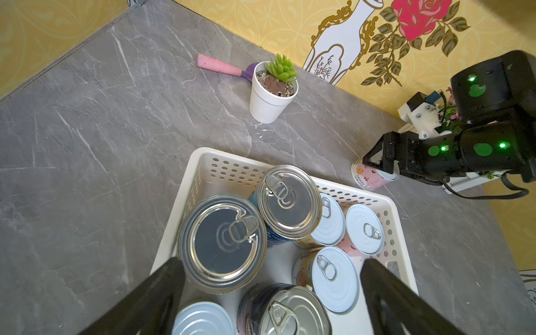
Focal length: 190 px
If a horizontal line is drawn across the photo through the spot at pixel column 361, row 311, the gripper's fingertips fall above it.
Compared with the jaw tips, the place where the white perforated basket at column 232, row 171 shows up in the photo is higher.
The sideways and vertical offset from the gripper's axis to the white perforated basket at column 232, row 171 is 5.6 cm to the left and 5.1 cm down.
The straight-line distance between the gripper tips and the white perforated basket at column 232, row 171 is 20.0 cm.
